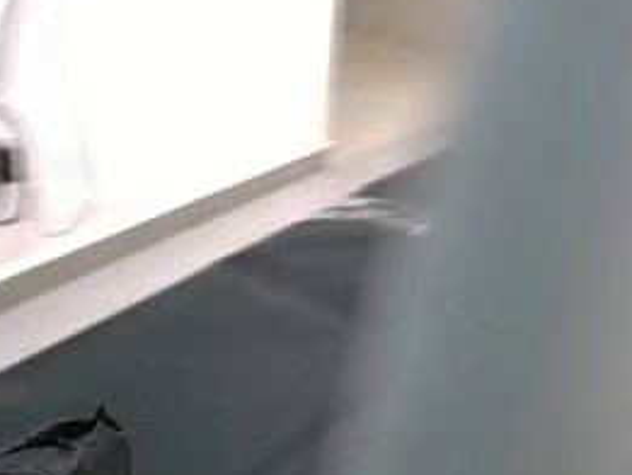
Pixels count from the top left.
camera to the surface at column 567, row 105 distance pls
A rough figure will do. Depth: 0.10 m.
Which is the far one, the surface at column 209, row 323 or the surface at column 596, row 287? The surface at column 209, row 323 is further away.
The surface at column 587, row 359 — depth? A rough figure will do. It's roughly 0.10 m from the lens.
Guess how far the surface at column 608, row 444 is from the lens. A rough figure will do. It's roughly 0.10 m from the lens.
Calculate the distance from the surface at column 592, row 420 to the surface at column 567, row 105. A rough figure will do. It's about 0.03 m.
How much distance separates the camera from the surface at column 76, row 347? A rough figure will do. Somewhere near 0.52 m.
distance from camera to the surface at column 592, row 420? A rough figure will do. Close to 0.10 m.
